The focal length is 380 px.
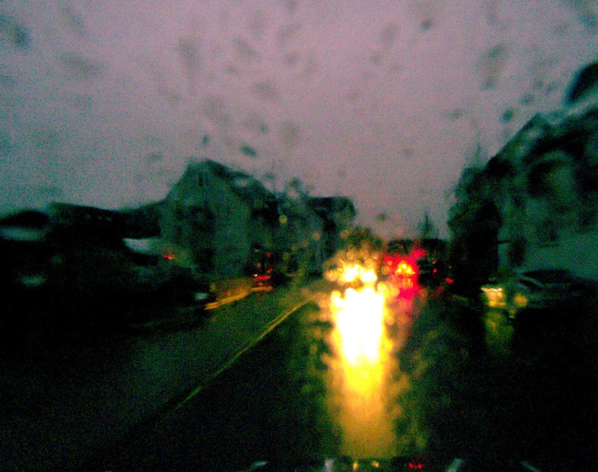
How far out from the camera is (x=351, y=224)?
64.2 metres

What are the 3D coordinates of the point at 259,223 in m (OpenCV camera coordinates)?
(-4.02, -1.22, 40.38)

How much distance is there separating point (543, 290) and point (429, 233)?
31203mm

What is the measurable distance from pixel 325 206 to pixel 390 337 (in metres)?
53.2

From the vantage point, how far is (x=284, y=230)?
47460 mm

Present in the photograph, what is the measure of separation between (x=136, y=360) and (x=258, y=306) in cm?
879

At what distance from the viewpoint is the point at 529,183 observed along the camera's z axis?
19.6 metres

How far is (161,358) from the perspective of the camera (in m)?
6.90

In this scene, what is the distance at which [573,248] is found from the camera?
15269mm

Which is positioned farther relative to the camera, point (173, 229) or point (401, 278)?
point (401, 278)

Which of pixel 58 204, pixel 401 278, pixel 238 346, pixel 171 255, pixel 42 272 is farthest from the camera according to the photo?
pixel 58 204

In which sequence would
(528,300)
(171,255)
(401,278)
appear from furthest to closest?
(401,278) → (171,255) → (528,300)

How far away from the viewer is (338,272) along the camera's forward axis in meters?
57.3

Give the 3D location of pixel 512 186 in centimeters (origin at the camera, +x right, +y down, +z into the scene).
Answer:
(1263, -292, 2192)

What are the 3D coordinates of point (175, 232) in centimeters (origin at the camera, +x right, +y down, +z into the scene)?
(-1314, -24, 4223)

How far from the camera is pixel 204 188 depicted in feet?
136

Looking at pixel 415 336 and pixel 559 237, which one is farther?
pixel 559 237

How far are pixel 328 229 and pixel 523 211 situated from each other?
3803 centimetres

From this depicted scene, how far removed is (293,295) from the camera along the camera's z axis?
21.0m

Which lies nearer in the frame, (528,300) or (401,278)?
(528,300)

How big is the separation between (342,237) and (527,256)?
131ft

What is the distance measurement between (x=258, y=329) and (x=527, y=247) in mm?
16452

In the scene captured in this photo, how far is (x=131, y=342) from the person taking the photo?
329 inches
